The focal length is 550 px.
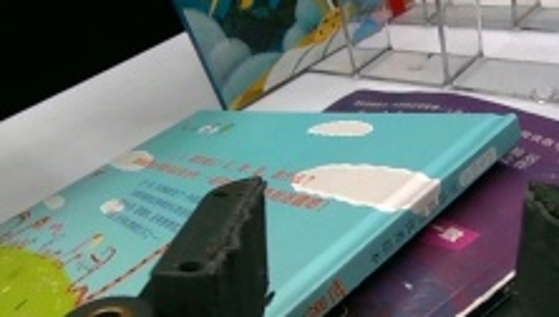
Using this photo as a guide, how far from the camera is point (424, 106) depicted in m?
0.259

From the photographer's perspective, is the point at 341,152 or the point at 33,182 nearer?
the point at 341,152

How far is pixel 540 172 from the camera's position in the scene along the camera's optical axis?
0.614ft

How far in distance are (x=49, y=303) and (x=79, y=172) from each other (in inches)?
8.02

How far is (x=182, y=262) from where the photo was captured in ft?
0.247

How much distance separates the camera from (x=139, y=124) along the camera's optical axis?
45.0cm

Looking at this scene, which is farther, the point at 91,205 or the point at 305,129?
the point at 91,205

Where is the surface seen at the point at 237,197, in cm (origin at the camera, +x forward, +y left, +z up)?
(9.7, 0.7, -0.7)

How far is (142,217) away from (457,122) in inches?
5.56

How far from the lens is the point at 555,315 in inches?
3.20

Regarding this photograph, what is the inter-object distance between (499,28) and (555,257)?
0.374 meters

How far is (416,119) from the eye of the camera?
0.216 meters

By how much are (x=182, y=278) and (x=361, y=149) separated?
0.480ft

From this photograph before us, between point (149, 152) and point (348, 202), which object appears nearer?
point (348, 202)

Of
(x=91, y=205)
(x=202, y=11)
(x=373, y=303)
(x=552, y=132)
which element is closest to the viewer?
(x=373, y=303)

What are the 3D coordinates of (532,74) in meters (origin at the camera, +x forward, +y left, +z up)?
(0.335, -0.160, 0.054)

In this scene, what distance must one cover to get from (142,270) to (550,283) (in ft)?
0.504

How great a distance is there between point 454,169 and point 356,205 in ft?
0.110

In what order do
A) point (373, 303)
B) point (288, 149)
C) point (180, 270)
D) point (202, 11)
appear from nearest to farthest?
point (180, 270)
point (373, 303)
point (288, 149)
point (202, 11)

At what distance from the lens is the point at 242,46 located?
0.404 m

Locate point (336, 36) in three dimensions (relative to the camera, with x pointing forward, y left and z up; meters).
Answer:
(0.453, -0.047, 0.099)

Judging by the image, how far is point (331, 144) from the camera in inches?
9.01

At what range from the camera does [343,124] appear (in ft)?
0.804
